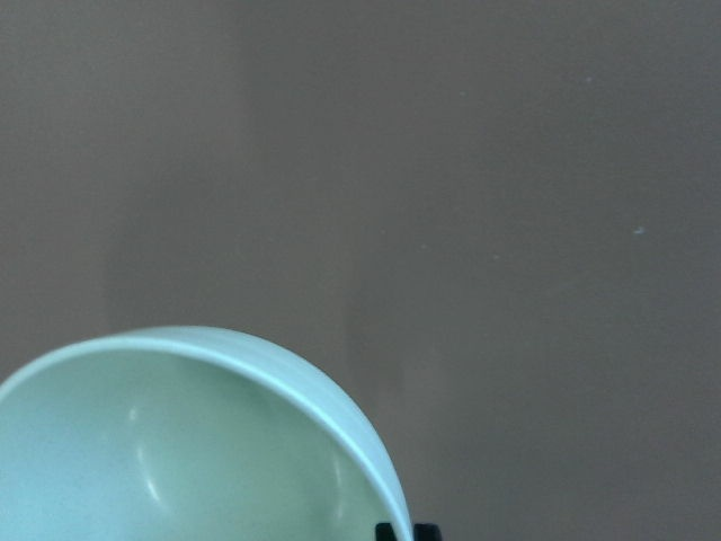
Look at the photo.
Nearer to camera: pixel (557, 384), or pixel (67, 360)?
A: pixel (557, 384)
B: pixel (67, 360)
B

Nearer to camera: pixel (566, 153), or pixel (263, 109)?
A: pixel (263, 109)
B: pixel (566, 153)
B

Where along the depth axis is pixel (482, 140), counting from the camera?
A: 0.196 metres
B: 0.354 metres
A

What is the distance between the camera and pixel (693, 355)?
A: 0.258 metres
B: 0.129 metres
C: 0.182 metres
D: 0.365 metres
C

